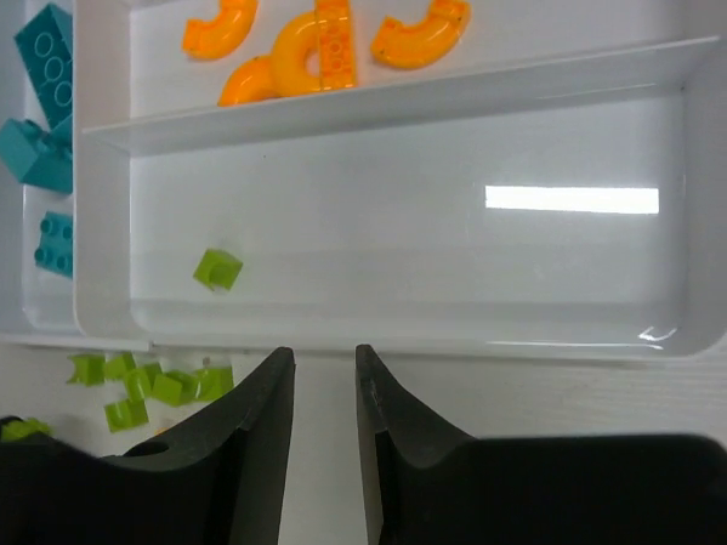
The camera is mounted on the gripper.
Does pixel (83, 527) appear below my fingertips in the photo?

yes

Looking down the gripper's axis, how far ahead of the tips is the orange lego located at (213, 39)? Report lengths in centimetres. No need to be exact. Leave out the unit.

17

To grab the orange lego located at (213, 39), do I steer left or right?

left

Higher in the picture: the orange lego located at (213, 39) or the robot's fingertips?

the orange lego located at (213, 39)

